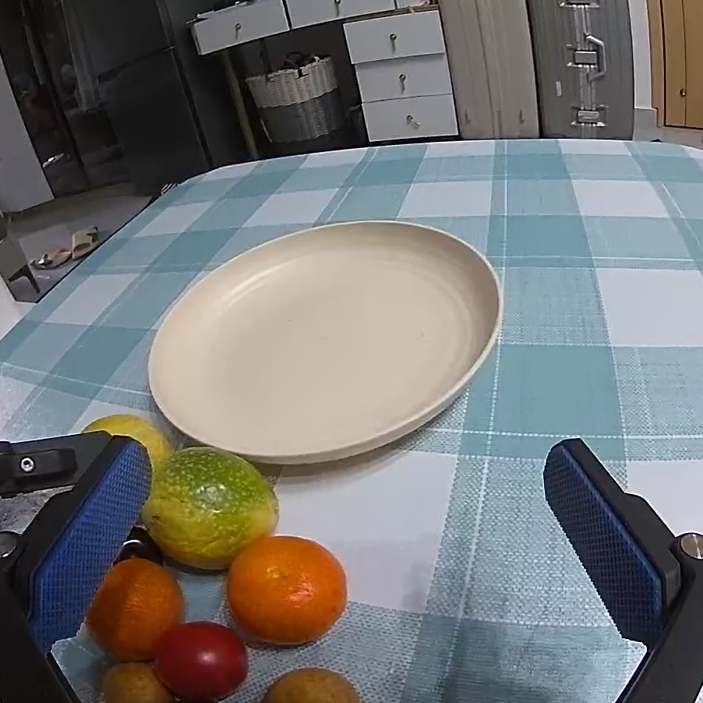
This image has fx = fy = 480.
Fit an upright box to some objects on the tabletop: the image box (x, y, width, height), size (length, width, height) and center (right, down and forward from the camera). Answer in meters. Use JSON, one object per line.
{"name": "red tomato", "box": [154, 622, 94, 79], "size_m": [0.033, 0.026, 0.028], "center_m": [-0.048, 0.111, 0.136]}

